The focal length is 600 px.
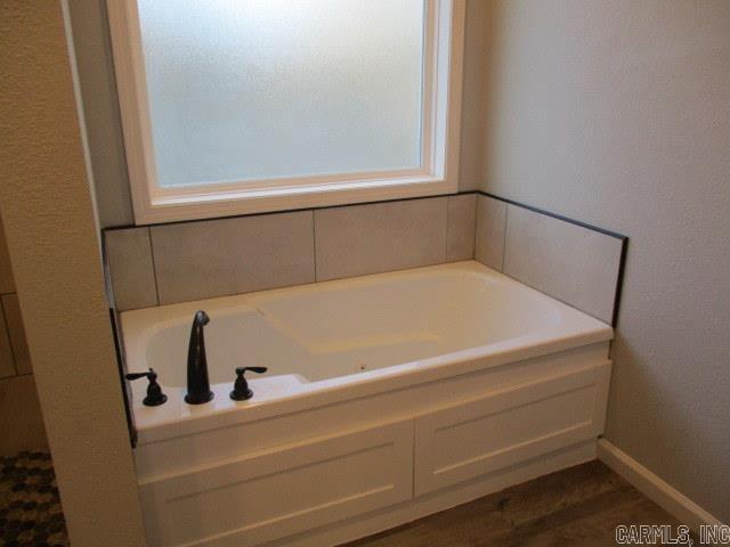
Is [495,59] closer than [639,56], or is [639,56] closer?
[639,56]

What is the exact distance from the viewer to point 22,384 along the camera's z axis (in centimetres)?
227

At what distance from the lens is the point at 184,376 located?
2162 millimetres

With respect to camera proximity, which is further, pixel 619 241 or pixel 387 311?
pixel 387 311

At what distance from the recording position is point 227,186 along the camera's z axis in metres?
2.34

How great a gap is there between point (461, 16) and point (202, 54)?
1035mm

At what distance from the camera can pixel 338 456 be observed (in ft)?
5.78

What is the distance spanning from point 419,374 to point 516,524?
61 centimetres

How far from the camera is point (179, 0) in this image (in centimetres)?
210

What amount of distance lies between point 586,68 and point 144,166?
1.57 metres

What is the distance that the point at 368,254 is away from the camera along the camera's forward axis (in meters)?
2.58

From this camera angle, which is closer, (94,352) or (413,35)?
(94,352)

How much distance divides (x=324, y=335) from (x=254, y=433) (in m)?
0.90

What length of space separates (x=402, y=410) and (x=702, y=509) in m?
0.98

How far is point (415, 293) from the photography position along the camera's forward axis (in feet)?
8.70

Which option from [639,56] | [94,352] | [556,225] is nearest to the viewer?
[94,352]

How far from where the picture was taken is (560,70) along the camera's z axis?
2.17 m

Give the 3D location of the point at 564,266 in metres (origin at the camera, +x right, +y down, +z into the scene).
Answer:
(0.75, -0.03, 2.28)

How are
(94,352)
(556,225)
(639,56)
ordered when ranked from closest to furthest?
(94,352) → (639,56) → (556,225)

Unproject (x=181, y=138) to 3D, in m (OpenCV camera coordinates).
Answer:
(-0.68, -0.50, 2.25)

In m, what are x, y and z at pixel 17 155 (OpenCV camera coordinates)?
(-0.63, -0.21, 1.09)

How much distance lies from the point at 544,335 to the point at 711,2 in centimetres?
107

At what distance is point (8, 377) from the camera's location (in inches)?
88.4
